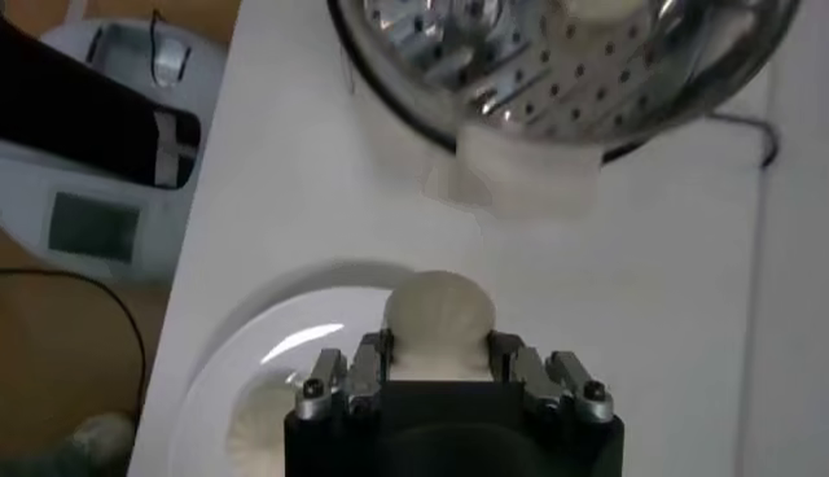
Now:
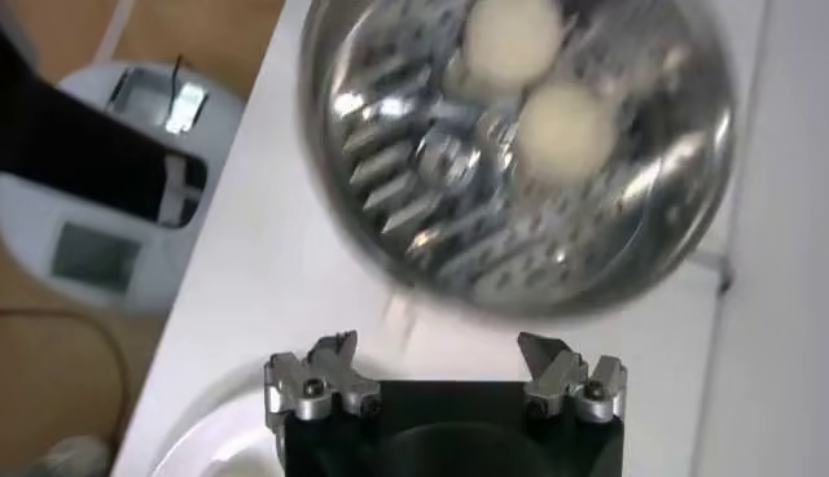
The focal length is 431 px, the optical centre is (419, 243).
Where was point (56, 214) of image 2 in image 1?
[48, 185]
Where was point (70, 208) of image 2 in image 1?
[62, 177]
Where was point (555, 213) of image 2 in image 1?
[601, 54]
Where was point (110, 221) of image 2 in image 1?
[105, 187]
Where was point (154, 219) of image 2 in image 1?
[151, 182]
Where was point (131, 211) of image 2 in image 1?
[126, 176]
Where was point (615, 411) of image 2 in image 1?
on the gripper
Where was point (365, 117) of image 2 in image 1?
out of view
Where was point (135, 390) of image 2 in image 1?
[153, 364]
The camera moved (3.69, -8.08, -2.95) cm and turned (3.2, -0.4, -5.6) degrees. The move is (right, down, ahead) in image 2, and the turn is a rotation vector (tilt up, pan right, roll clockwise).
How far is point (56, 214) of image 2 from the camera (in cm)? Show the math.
Same point in image 1: (48, 185)
Lens distortion: small
With the camera's turn undone = (48, 185) rotated by (-3.2, 0.4, 5.6) degrees = (62, 174)
Parallax in y = 174 - 214 = -40 px
Pixels from centre = 174 - 243 = -69 px
Depth = (focal length × move down - pixels from centre × move ahead) / parallax = (431 × (-8.08) - (-69) × (-2.95)) / (-40) = (-3482.48 - 203.55) / (-40) = -3686.03 / (-40) = 92.2 cm
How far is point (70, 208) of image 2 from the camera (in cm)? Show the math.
Same point in image 1: (62, 177)
Lens distortion: small
With the camera's turn undone = (62, 177) rotated by (-3.2, 0.4, 5.6) degrees = (77, 168)
Parallax in y = 168 - 208 = -40 px
Pixels from centre = 168 - 243 = -75 px
Depth = (focal length × move down - pixels from centre × move ahead) / parallax = (431 × (-8.08) - (-75) × (-2.95)) / (-40) = (-3482.48 - 221.25) / (-40) = -3703.73 / (-40) = 92.6 cm
